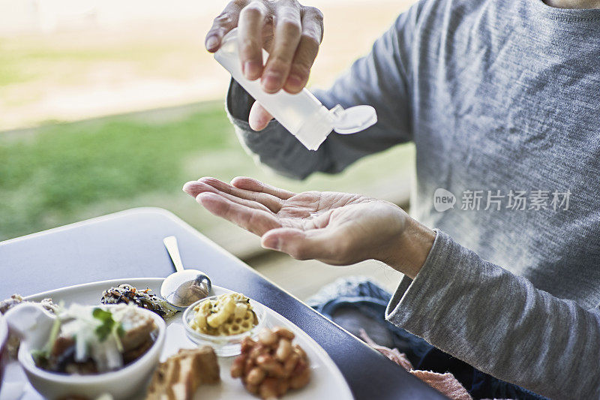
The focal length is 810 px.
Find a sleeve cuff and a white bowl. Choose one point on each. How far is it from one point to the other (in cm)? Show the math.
Sleeve cuff: at (428, 290), depth ≈ 77.2 cm
White bowl: at (96, 381), depth ≈ 61.1 cm
Difference in the image plane ≈ 28.1 cm
Depth difference = 77.2 − 61.1 = 16.1 cm
Total distance = √(difference in the image plane² + depth difference²) = √(28.1² + 16.1²) = 32.4 cm
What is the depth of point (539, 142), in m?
0.981
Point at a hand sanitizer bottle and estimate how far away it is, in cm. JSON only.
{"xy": [295, 105], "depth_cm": 80.2}
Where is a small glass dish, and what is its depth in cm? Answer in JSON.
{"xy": [223, 341], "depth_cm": 69.5}
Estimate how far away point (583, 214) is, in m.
0.927
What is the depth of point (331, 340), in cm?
74.1
